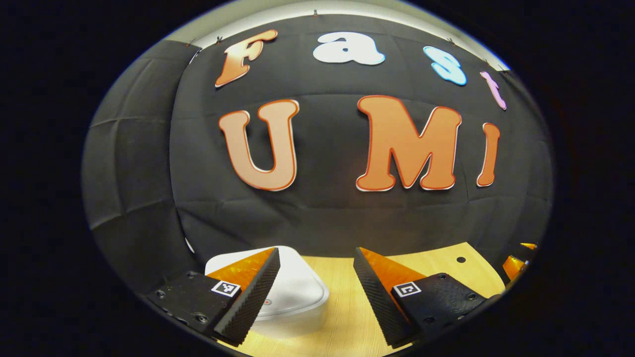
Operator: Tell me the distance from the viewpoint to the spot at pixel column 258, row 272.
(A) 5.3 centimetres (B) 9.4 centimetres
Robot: (B) 9.4 centimetres
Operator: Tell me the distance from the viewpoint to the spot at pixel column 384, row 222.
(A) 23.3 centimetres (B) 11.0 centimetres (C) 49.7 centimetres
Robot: (C) 49.7 centimetres
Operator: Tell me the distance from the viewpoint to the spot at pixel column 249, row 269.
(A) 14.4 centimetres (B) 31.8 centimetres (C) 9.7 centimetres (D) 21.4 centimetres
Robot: (C) 9.7 centimetres
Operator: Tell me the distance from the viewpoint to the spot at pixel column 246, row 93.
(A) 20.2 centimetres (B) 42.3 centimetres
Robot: (B) 42.3 centimetres
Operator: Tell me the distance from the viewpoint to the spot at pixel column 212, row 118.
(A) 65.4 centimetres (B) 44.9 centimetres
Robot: (B) 44.9 centimetres
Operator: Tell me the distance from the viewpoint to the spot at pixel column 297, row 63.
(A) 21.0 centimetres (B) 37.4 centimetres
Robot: (B) 37.4 centimetres
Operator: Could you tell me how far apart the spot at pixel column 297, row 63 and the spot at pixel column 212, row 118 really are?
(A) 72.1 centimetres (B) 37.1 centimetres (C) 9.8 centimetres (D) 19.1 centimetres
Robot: (B) 37.1 centimetres
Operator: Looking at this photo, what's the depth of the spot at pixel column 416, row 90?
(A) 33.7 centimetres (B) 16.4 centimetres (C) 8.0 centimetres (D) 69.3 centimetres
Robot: (A) 33.7 centimetres
